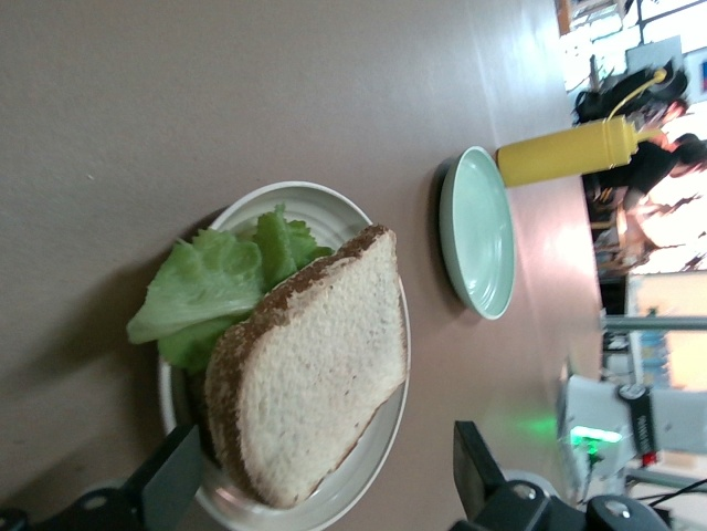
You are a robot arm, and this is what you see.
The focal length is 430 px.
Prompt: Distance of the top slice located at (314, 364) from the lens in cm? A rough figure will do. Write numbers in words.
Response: twenty centimetres

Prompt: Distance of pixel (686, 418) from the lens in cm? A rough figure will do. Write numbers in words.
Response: seventy-four centimetres

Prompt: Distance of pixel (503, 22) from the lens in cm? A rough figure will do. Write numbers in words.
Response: seventy-five centimetres

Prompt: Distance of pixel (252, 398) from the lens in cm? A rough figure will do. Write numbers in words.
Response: seventeen centimetres

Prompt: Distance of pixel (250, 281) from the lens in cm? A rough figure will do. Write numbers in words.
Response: twenty-one centimetres

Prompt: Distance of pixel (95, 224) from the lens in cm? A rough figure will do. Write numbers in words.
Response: eighteen centimetres

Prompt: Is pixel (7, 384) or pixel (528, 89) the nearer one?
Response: pixel (7, 384)

